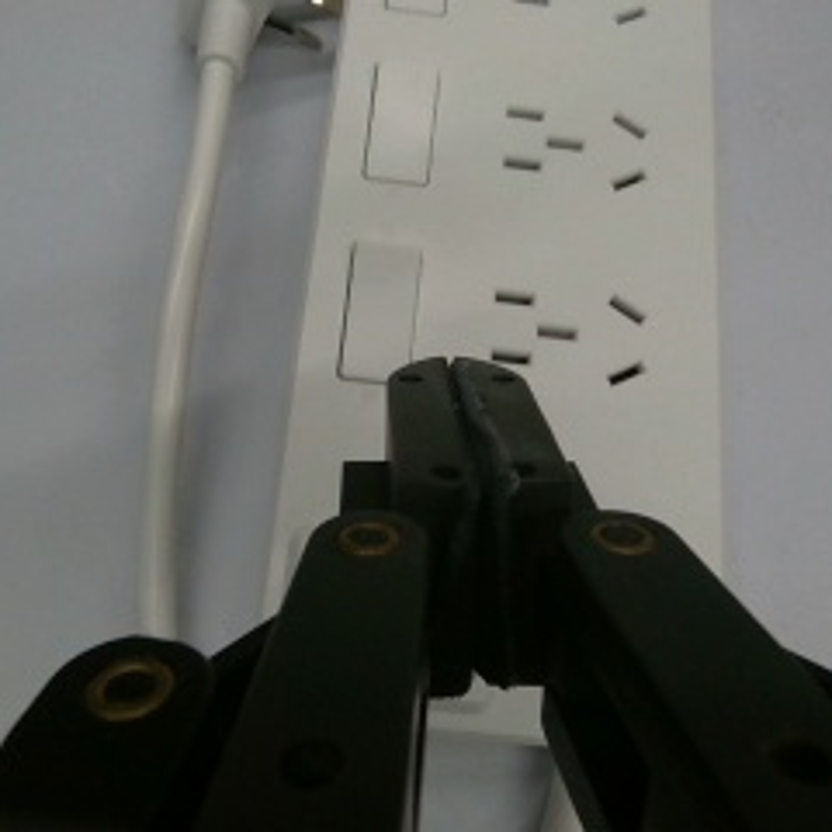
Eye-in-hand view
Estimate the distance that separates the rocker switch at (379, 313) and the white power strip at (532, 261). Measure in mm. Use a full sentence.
A straight line from the rocker switch at (379, 313) to the white power strip at (532, 261) would be 34 mm long.
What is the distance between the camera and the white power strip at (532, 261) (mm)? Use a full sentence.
Relative to the camera, the white power strip at (532, 261) sits at a depth of 156 mm.
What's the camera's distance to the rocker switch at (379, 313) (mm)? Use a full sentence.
In camera coordinates, the rocker switch at (379, 313) has a depth of 151 mm.
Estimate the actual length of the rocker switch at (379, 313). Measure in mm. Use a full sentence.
Tip to tip, the rocker switch at (379, 313) measures about 28 mm.
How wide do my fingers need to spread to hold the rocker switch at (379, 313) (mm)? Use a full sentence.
The estimated width of the rocker switch at (379, 313) is 14 mm.
